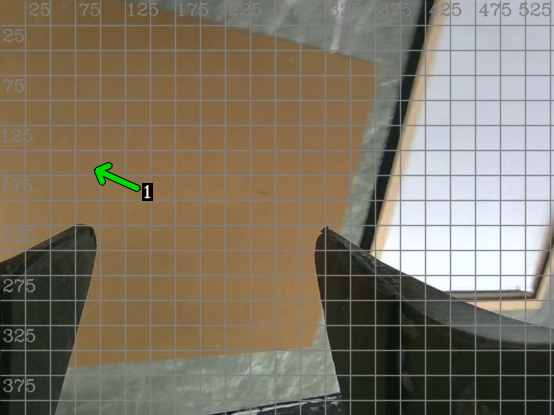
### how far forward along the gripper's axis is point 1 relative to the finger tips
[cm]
14.4 cm forward.

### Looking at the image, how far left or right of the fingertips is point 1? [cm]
It comes to 9.3 cm to the left.

